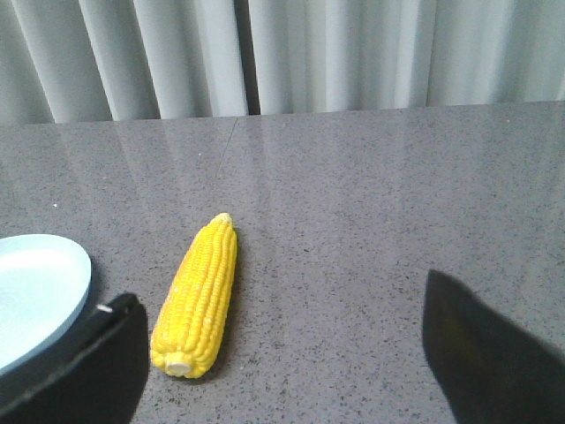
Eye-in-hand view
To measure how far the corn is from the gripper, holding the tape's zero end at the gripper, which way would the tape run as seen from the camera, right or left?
Left
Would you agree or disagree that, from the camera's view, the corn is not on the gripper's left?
Disagree
